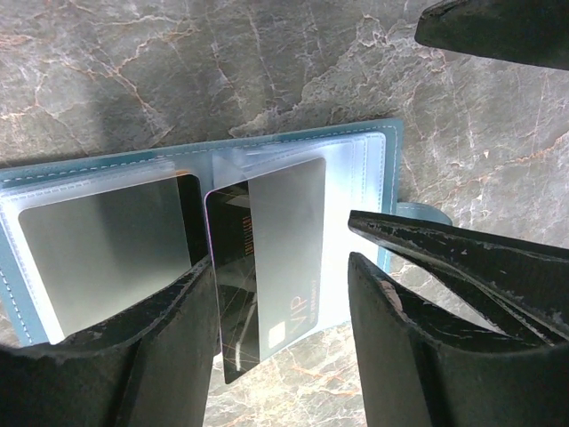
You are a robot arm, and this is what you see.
In the depth comparison of the spot at <342, 218> and the spot at <483, 17>, the closer one is the spot at <483, 17>.
The spot at <361, 55> is at a depth of 0.148 m.
Between the spot at <476, 332> and the spot at <239, 388>, the one that lies farther from the camera is the spot at <239, 388>.
The spot at <239, 388> and the spot at <476, 332> are 0.149 m apart.
A straight line from the spot at <361, 55> to the spot at <14, 58> would be 0.115 m long.
The spot at <129, 399> sits 0.062 m from the camera.
Measured point to point, the spot at <129, 399> and the spot at <483, 17> are 0.135 m apart.
The spot at <14, 58> appears at a camera distance of 0.110 m.
